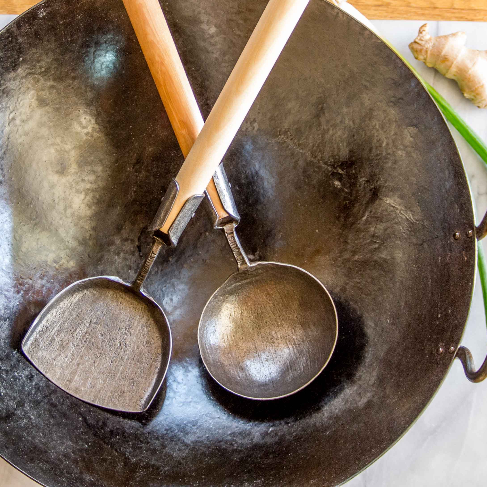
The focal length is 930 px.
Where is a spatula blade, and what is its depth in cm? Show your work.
Location: (102, 344)
Edge pixels: (37, 316), (166, 371)
Size in pixels = √((166 − 37)² + (371 − 316)²) = 140 px
True size ≈ 10.0 cm
Depth = focal length × true size / size in pixels = 930 × 10.0 / 140 = 66.4 cm
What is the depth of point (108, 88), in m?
0.69
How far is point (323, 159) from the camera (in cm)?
69.1
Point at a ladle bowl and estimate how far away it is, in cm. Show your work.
Location: (267, 330)
Edge pixels: (212, 377), (322, 284)
Size in pixels = √((322 − 212)² + (377 − 284)²) = 144 px
True size ≈ 10.4 cm
Depth = focal length × true size / size in pixels = 930 × 10.4 / 144 = 67.2 cm
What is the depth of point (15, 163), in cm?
67.6
